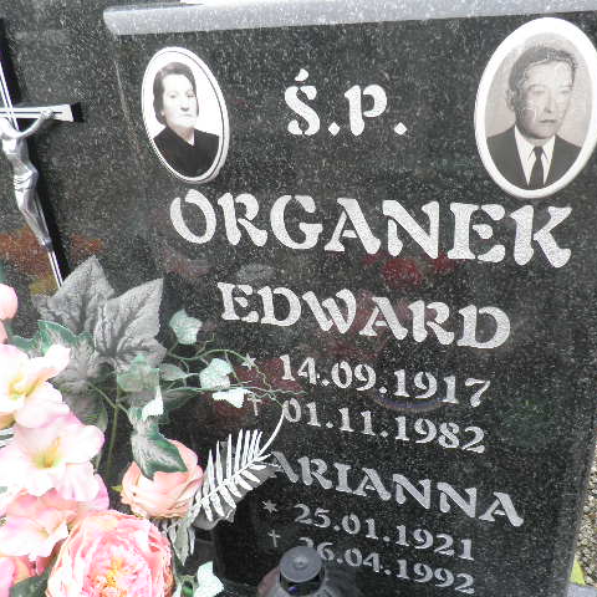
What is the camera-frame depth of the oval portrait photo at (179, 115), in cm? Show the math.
Edges: (165, 48), (206, 182)
Physical span across the line of sight ≈ 16.2 cm
Span in the image = sqrt((206 - 165)^2 + (182 - 48)^2) = 140 px
Focal length ≈ 550 px
Depth = focal length * physical span / span in the image = 550 * 16.2 / 140 = 63.6 cm
